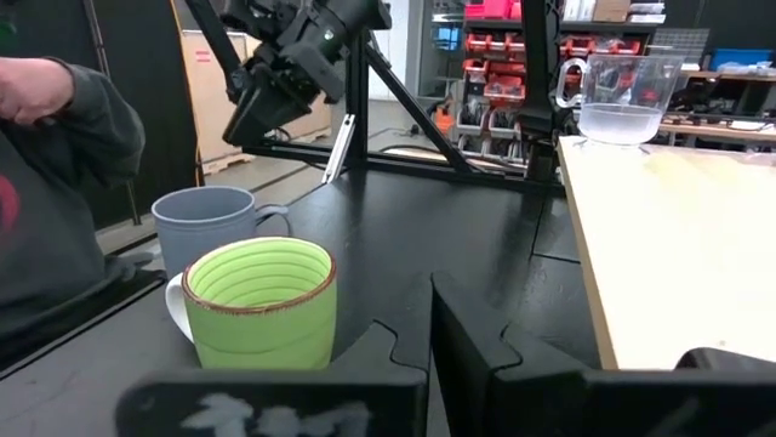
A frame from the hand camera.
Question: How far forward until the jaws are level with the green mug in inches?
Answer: Roughly 3.5 in ahead of the tips.

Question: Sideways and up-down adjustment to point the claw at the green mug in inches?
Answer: You'd go 3.0 in to the left and 2.6 in down.

